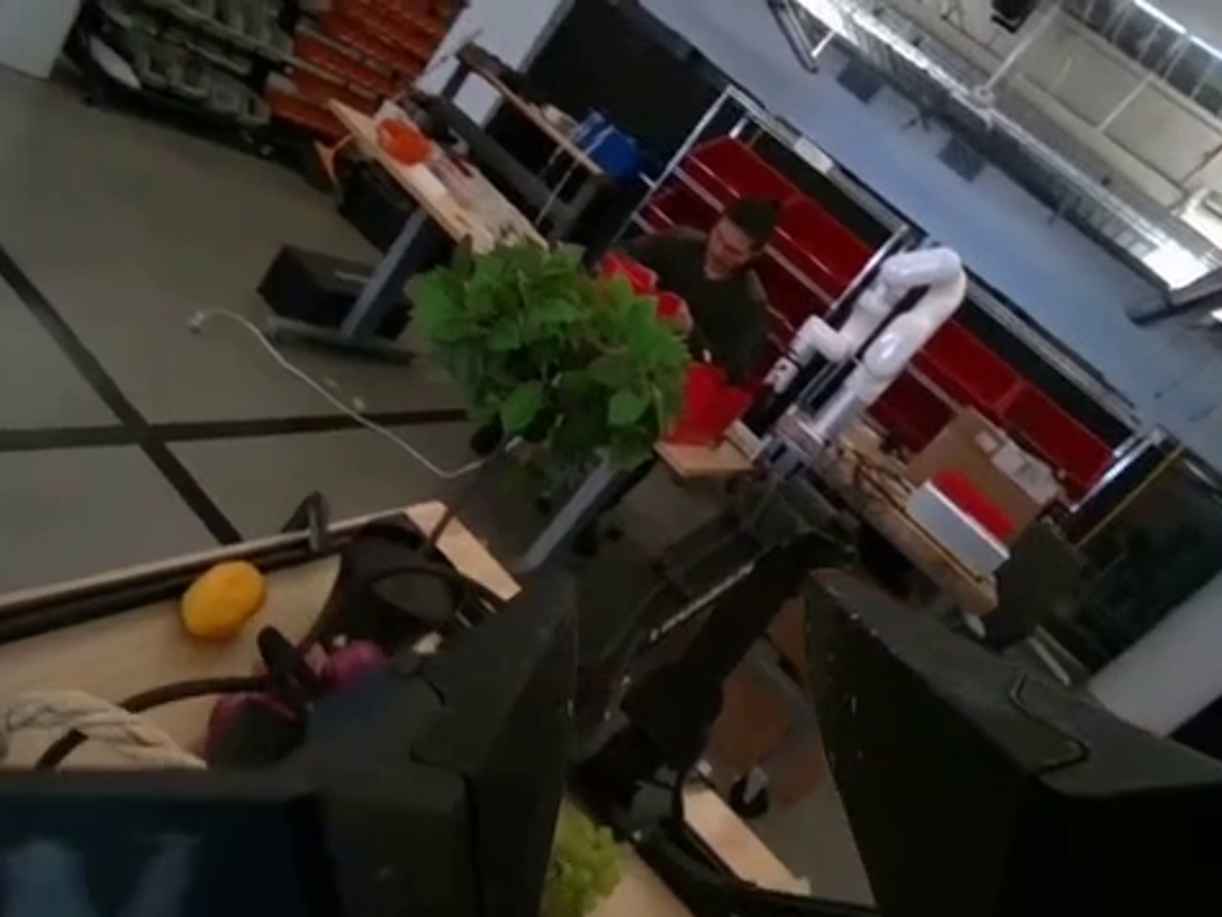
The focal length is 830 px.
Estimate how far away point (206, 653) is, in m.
0.676
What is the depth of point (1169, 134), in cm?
380.9
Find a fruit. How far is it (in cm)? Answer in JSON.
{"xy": [224, 594], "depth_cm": 68.0}
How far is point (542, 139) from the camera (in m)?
5.253
